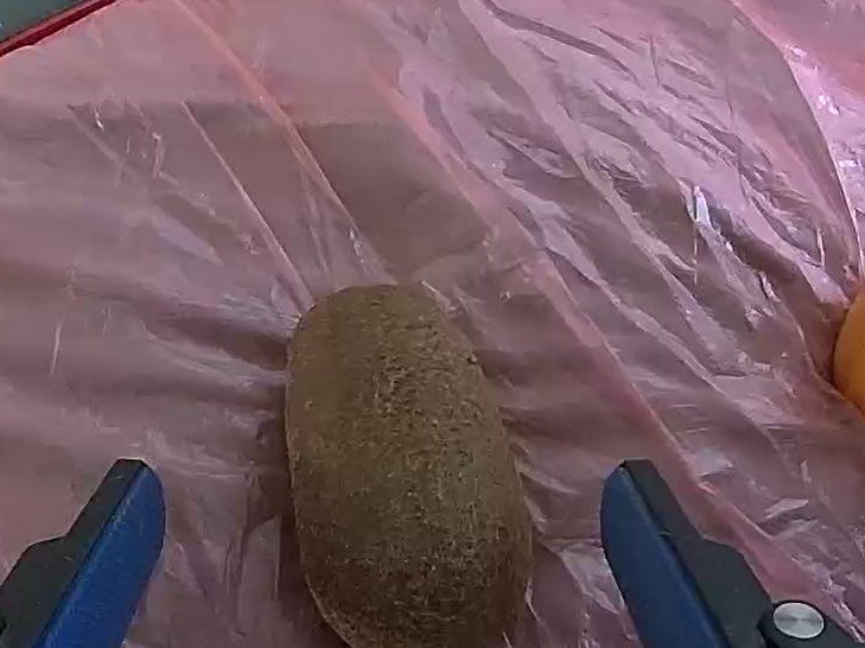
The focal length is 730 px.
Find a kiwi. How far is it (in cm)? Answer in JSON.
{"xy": [408, 499], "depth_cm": 11.2}
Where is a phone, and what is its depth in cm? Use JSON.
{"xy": [0, 6], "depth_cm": 23.3}
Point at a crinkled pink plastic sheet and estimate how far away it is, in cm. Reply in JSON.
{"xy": [640, 134], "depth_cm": 19.1}
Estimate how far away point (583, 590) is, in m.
0.123
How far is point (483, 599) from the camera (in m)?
0.107
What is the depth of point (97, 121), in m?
0.173
